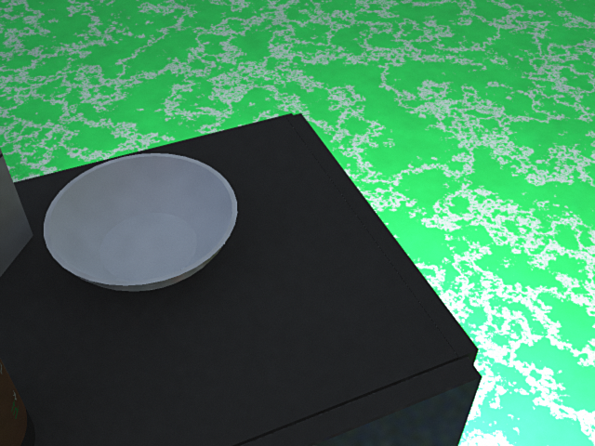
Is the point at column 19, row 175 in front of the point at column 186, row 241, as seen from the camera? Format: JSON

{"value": false}

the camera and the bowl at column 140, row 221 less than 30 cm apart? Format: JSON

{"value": false}

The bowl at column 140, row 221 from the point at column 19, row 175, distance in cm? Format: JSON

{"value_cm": 101.9}

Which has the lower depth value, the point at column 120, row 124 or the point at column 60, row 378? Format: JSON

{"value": "point at column 60, row 378"}

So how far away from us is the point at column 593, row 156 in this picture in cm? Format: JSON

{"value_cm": 139.8}

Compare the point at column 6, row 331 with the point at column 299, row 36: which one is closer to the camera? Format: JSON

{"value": "point at column 6, row 331"}

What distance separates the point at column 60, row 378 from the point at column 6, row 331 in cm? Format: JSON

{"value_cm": 4.8}

